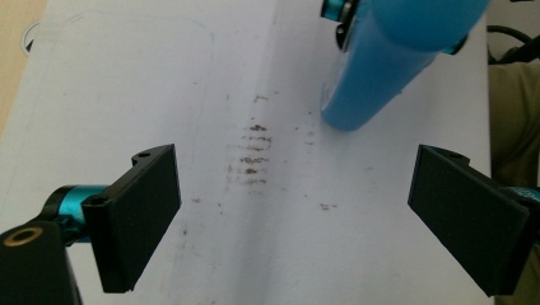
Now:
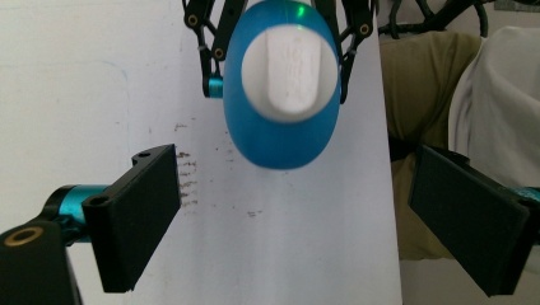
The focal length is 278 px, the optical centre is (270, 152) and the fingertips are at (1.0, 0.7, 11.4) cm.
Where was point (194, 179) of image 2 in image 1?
[266, 156]
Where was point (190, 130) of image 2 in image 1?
[271, 103]
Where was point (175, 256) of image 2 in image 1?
[229, 238]
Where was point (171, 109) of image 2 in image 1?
[254, 79]
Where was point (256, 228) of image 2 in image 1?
[328, 223]
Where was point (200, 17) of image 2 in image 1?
out of view
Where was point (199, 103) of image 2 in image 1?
[285, 78]
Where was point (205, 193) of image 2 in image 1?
[276, 174]
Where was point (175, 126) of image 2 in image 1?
[255, 96]
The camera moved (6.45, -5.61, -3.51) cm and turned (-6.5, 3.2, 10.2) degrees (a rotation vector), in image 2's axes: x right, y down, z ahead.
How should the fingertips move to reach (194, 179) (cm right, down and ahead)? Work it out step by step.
Match in image 1: (266, 156)
Lens distortion: small
With the camera's turn undone = (266, 156) rotated by (6.5, -3.2, -10.2) degrees = (248, 127)
Parallax in x = 248 - 194 = 54 px
Pixels from centre = 248 - 270 = -22 px
Depth = (focal length * move right - pixels from centre * move ahead) / parallax = (278 * 6.45 - (-22) * (-3.51)) / 54 = (1793.1 - 77.22) / 54 = 1715.88 / 54 = 31.8 cm
Right of the camera = (x - centre x) * depth / focal length = (194 - 270) * 31.8 / 278 = -8.7 cm
Down from the camera = (y - centre y) * depth / focal length = (179 - 152) * 31.8 / 278 = 3.1 cm
Offset = (right, down, depth) - fingertips = (-8.7, 3.1, 31.8) - (1.0, 0.7, 11.4) = (-9.7, 2.4, 20.4) cm
Between the fingers? no
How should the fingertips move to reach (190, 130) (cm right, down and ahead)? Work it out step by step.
Match in image 1: (271, 103)
Lens distortion: small
With the camera's turn undone = (271, 103) rotated by (6.5, -3.2, -10.2) degrees = (244, 72)
Parallax in y = 72 - 130 = -58 px
Pixels from centre = 72 - 152 = -80 px
Depth = (focal length * move down - pixels from centre * move ahead) / parallax = (278 * (-5.61) - (-80) * (-3.51)) / (-58) = (-1559.58 - 280.8) / (-58) = -1840.38 / (-58) = 31.7 cm
Right of the camera = (x - centre x) * depth / focal length = (190 - 270) * 31.7 / 278 = -9.1 cm
Down from the camera = (y - centre y) * depth / focal length = (130 - 152) * 31.7 / 278 = -2.5 cm
Offset = (right, down, depth) - fingertips = (-9.1, -2.5, 31.7) - (1.0, 0.7, 11.4) = (-10.1, -3.2, 20.3) cm
Between the fingers? no
